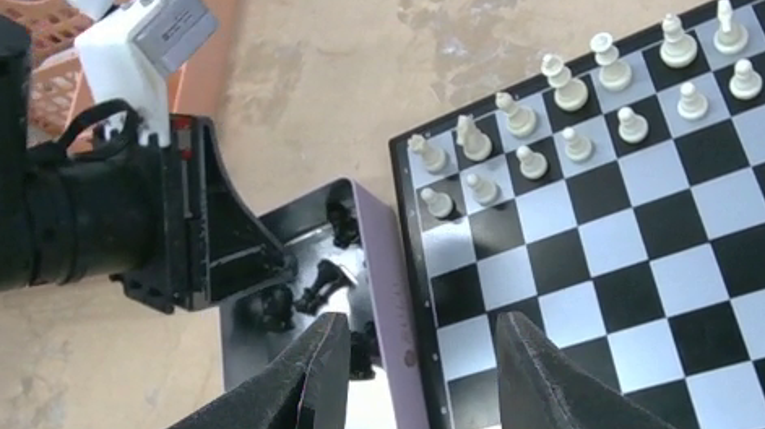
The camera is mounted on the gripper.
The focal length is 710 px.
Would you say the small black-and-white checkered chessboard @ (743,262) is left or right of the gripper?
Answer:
right
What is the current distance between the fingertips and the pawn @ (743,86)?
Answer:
29.6 cm
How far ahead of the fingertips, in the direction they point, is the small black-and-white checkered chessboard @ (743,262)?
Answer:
13.3 cm
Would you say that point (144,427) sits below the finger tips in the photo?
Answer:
yes
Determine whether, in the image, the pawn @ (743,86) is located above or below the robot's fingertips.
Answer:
above
